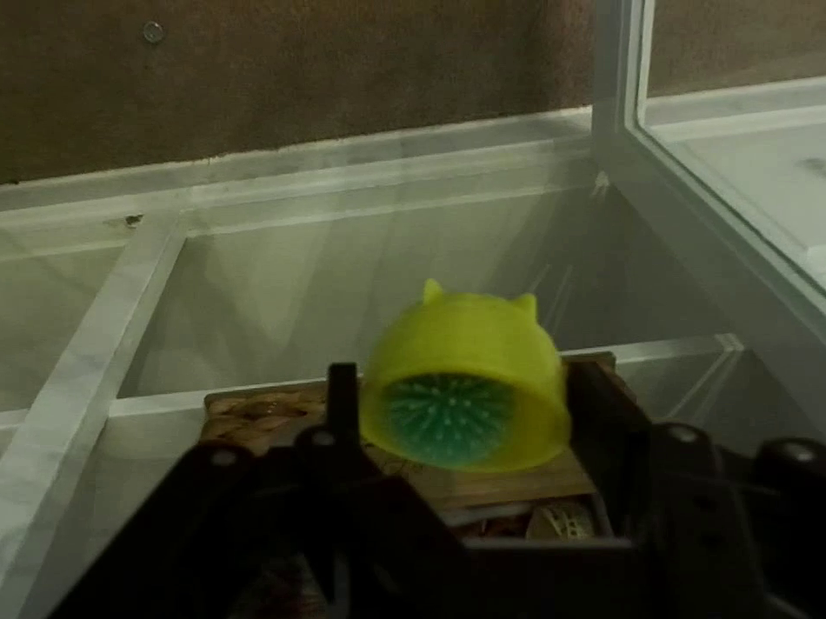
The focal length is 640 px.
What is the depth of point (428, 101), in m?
0.737
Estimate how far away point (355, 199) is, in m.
0.705
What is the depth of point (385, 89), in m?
0.729
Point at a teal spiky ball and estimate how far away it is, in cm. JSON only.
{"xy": [448, 409], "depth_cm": 17.0}
